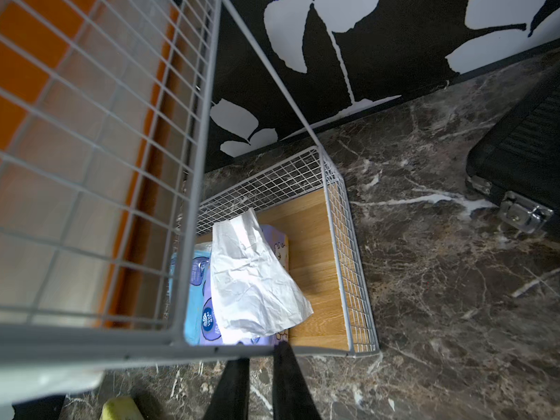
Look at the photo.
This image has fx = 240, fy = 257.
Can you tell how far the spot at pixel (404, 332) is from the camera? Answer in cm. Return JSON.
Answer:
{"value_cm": 24}
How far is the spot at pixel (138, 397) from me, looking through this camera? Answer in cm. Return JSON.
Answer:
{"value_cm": 40}
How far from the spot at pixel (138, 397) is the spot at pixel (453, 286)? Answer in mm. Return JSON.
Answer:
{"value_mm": 521}
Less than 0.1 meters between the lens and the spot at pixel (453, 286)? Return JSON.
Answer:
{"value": false}
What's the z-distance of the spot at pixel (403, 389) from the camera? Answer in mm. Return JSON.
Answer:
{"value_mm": 225}
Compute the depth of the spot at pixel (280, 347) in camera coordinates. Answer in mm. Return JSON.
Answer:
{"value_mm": 86}
